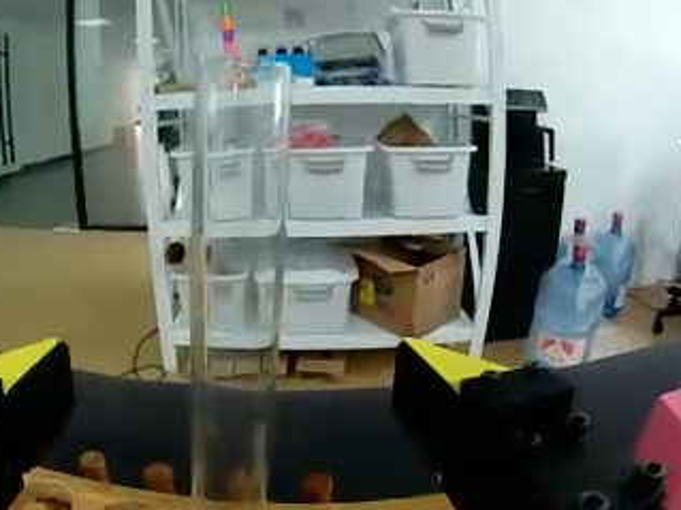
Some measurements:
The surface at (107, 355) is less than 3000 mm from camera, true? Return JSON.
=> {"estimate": true}
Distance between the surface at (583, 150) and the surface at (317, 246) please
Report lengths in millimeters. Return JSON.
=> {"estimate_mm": 1366}
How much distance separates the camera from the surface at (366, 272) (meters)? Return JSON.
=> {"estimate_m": 1.603}
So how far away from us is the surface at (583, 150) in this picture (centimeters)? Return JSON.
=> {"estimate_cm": 191.4}
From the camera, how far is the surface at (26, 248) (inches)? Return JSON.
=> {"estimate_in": 103.5}
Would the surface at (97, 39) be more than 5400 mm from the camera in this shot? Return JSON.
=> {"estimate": false}
